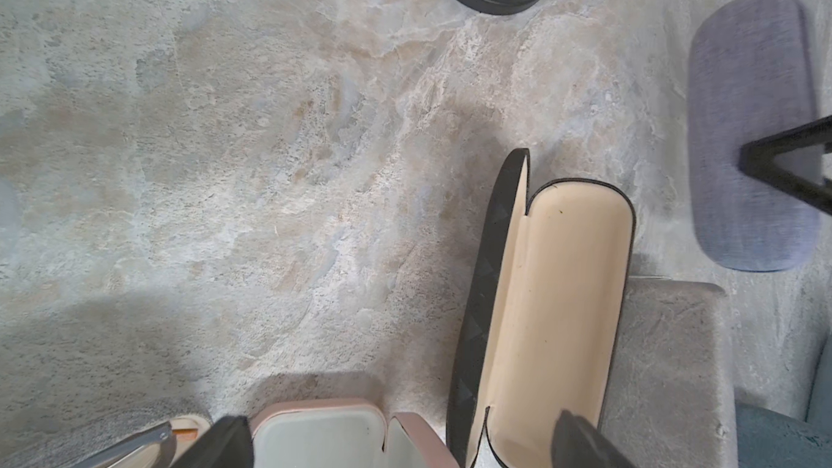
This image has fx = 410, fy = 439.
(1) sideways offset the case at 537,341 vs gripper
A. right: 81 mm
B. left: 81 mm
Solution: A
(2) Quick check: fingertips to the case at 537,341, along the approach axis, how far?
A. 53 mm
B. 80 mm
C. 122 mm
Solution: C
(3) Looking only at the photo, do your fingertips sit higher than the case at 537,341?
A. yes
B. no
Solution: B
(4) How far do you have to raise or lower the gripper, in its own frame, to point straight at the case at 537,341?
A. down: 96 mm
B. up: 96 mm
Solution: A
